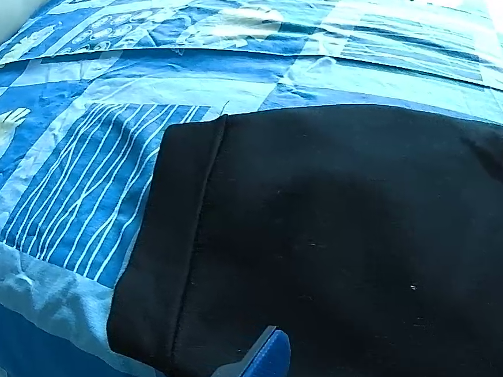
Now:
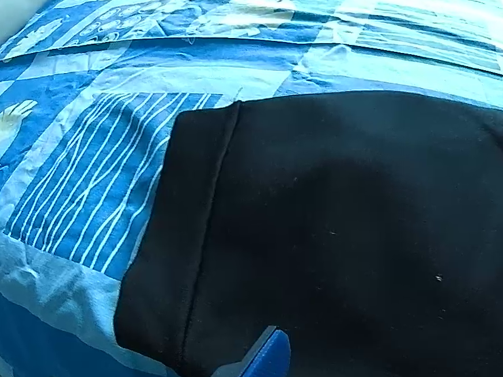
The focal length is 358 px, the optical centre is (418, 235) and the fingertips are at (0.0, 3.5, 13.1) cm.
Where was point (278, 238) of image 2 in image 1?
[263, 249]
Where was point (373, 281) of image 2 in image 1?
[357, 290]
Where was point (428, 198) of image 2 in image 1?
[408, 210]
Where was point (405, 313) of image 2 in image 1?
[389, 321]
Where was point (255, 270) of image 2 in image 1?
[242, 280]
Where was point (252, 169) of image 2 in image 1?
[239, 182]
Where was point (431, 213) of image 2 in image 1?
[411, 224]
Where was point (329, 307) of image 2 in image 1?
[316, 315]
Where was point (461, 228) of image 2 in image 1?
[442, 239]
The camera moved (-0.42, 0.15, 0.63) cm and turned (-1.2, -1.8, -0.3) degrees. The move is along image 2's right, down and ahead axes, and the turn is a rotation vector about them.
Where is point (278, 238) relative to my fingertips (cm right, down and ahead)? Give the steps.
Match in image 1: (263, 249)
Lens distortion: too large to triangulate
Depth by eye ~ 15.2 cm
Right of the camera ~ -6.3 cm
Down from the camera ~ 0.2 cm
Offset = (right, down, depth) - fingertips = (-6.3, 0.2, 15.2) - (0.0, 3.5, 13.1) = (-6.3, -3.3, 2.1) cm
Between the fingers? no
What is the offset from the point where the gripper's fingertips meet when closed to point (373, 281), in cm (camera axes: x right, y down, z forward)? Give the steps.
Match in image 1: (357, 290)
Lens distortion: small
Corrected for the turn = (357, 290) rotated by (1.2, 1.8, 0.3) degrees = (368, 282)
Disparity in x = 368 - 373 = -5 px, too small to triangulate
Depth by eye ~ 15.5 cm
Right of the camera = (x - centre x) * depth / focal length = (373 - 418) * 15.5 / 358 = -1.9 cm
Down from the camera = (y - centre y) * depth / focal length = (281 - 235) * 15.5 / 358 = 2.0 cm
Offset = (right, down, depth) - fingertips = (-1.9, 2.0, 15.5) - (0.0, 3.5, 13.1) = (-1.9, -1.5, 2.4) cm
Between the fingers? no
